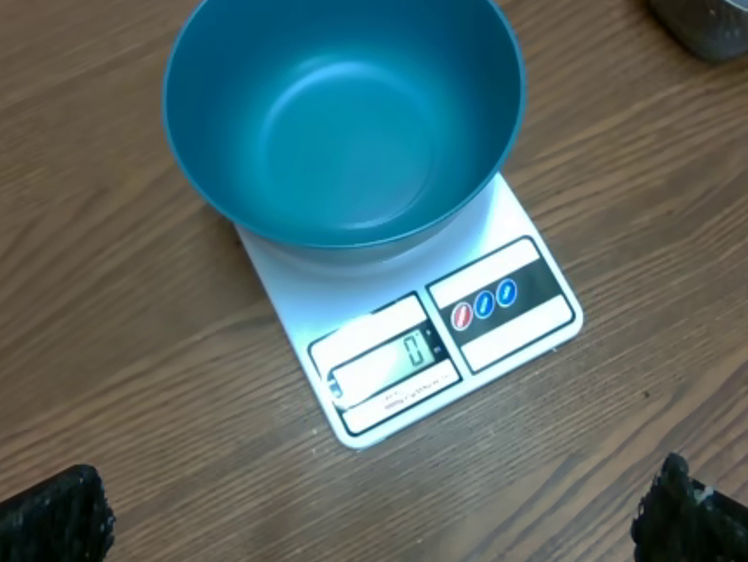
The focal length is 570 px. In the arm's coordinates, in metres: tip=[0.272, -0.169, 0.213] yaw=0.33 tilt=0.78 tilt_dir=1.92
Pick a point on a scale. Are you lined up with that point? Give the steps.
Scale: pixel (510, 301)
Where the gripper would land if it went straight down: (388, 490)
Error right in the image: about 0.066 m
Error up in the image: about 0.101 m
Image right, in the arm's axes = (cos(yaw), sin(yaw)) = (cos(0.33), sin(0.33)) = (0.946, 0.324)
Image up, in the arm's axes = (-sin(yaw), cos(yaw)) = (-0.324, 0.946)
Move = error right * image right + error up * image up = 0.066 * (0.946, 0.324) + 0.101 * (-0.324, 0.946) = (0.030, 0.117) m
New position = tip + move = (0.272, -0.169) + (0.030, 0.117) = (0.302, -0.052) m
Distance to move = sqrt(0.030^2 + 0.117^2) = 0.121 m
Lined up (within 0.02 m)? 0.121 >= 0.02, so no
